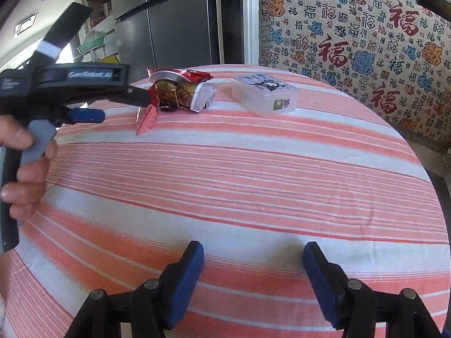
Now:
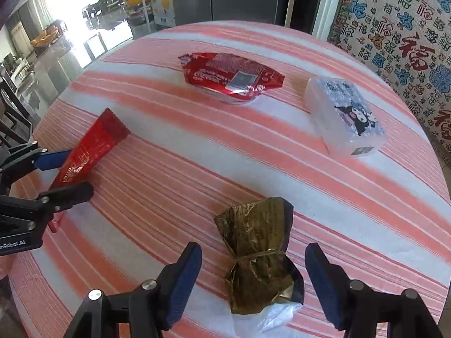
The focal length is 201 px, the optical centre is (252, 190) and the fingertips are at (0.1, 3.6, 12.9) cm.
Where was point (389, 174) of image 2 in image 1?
[317, 117]
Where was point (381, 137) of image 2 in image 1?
[292, 90]
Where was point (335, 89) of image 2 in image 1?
[251, 77]
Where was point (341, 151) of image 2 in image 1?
[267, 112]
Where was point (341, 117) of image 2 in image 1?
[256, 87]
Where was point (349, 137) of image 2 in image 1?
[263, 94]
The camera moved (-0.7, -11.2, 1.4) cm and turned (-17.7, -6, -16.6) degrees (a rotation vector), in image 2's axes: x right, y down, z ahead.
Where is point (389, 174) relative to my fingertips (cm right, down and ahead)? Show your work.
Same point in image 1: (317, 117)
Lens distortion: significant, but it mostly cancels in the depth
With the camera's turn undone = (317, 117) rotated by (17.7, 6, 16.6) degrees = (388, 62)
Parallax in y = 62 − 174 = -112 px
Pixels from centre = 62 − 190 = -128 px
Depth = (focal length × move down − pixels from centre × move ahead) ÷ parallax = (201 × (-11.2) − (-128) × 1.4) ÷ (-112) = (-2251.2 − (-179.2)) ÷ (-112) = -2072 ÷ (-112) = 18.5 cm
Right of the camera ≈ 15.3 cm
Down from the camera ≈ -1.8 cm
Offset = (right, down, depth) − fingertips = (15.3, -1.8, 18.5) − (0.1, 3.6, 12.9) = (15.2, -5.4, 5.6) cm
Between the fingers? no
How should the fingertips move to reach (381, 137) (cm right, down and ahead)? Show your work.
Same point in image 1: (292, 90)
Lens distortion: significant, but it mostly cancels in the depth
With the camera's turn undone = (292, 90) rotated by (17.7, 6, 16.6) degrees = (372, 15)
Parallax in y = 15 − 137 = -122 px
Pixels from centre = 15 − 190 = -175 px
Depth = (focal length × move down − pixels from centre × move ahead) ÷ parallax = (201 × (-11.2) − (-175) × 1.4) ÷ (-122) = (-2251.2 − (-245)) ÷ (-122) = -2006.2 ÷ (-122) = 16.4 cm
Right of the camera ≈ 12.9 cm
Down from the camera ≈ -5.3 cm
Offset = (right, down, depth) − fingertips = (12.9, -5.3, 16.4) − (0.1, 3.6, 12.9) = (12.8, -8.9, 3.5) cm
Between the fingers? no
